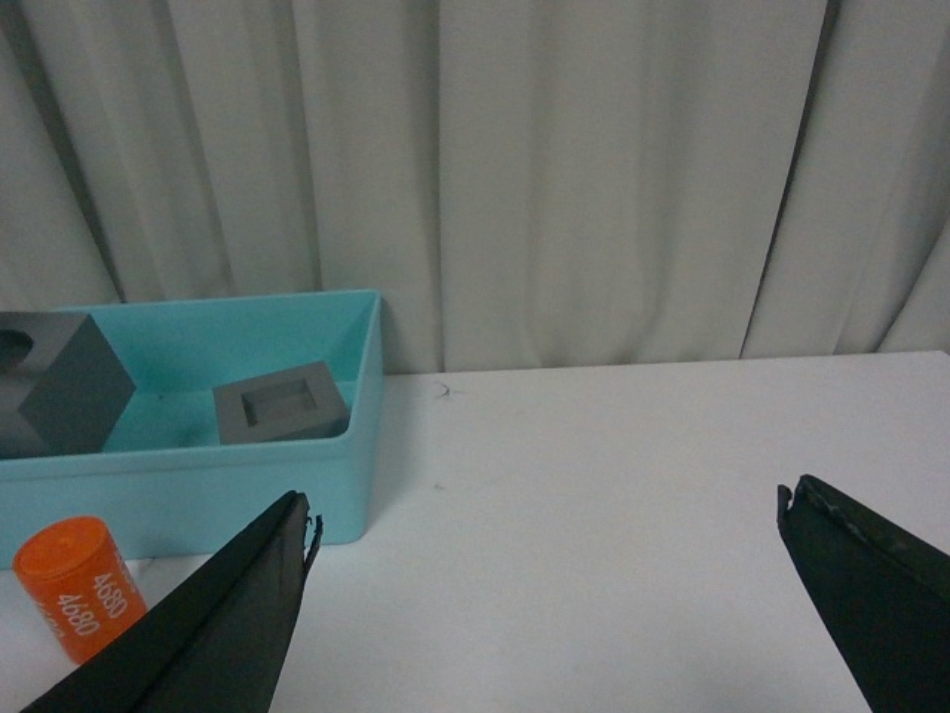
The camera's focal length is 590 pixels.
<question>How far must you still advance to be level with the square-recess cube at (288, 404)?</question>
<answer>305 mm or so.</answer>
<question>Report the distance the blue box at (172, 490) lies ahead of the fingertips along the gripper's heading.</question>
<answer>Estimated 214 mm.</answer>
<question>How far is the fingertip position from the orange cylinder at (70, 568)?</question>
<answer>323 mm in a straight line.</answer>
<question>The square-recess cube at (288, 404) on the left side of the tool?</question>
<answer>Yes.</answer>
<question>Relative to the gripper, is the blue box at (172, 490) on the left?</question>
<answer>Yes.</answer>
